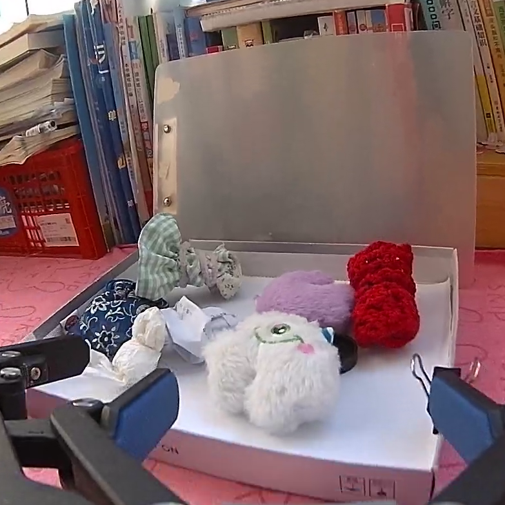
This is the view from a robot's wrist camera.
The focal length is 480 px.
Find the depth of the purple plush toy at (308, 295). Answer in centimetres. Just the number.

33.5

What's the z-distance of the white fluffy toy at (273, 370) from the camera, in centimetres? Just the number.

26.2

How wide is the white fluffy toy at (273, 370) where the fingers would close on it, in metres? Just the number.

0.079

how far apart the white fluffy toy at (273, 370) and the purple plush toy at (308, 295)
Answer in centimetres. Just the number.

8.4

